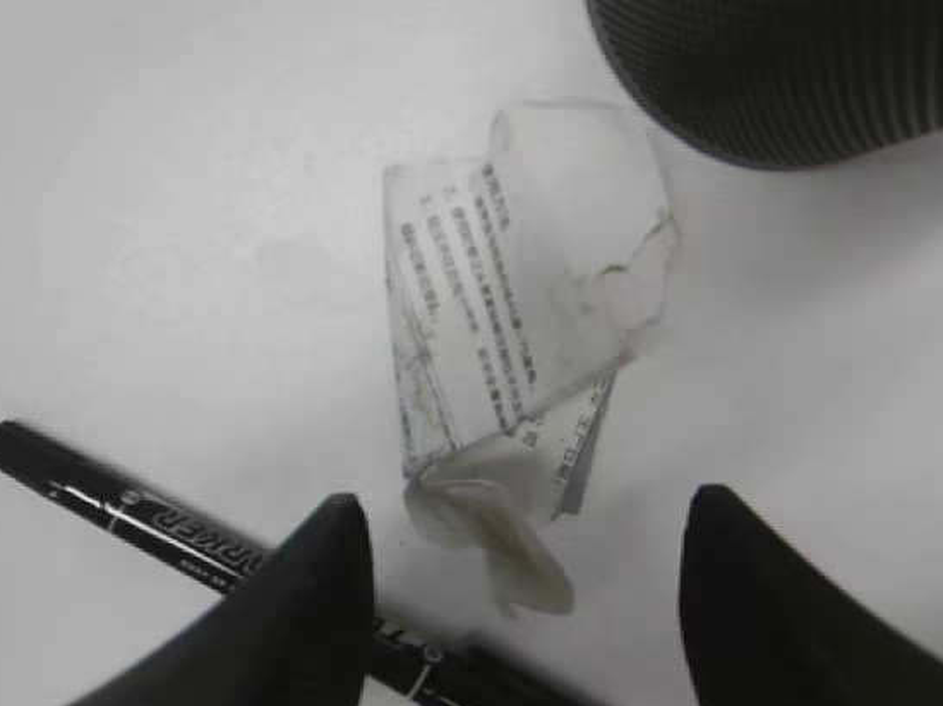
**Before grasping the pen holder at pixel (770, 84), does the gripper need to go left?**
nope

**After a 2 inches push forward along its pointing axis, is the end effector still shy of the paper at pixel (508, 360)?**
nope

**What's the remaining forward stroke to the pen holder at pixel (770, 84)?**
Estimated 2.6 centimeters.

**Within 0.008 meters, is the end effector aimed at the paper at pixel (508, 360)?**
nope

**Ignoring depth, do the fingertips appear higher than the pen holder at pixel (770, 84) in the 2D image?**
Nope.

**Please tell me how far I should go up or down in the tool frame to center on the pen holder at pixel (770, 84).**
Move the gripper 6.2 centimeters up.

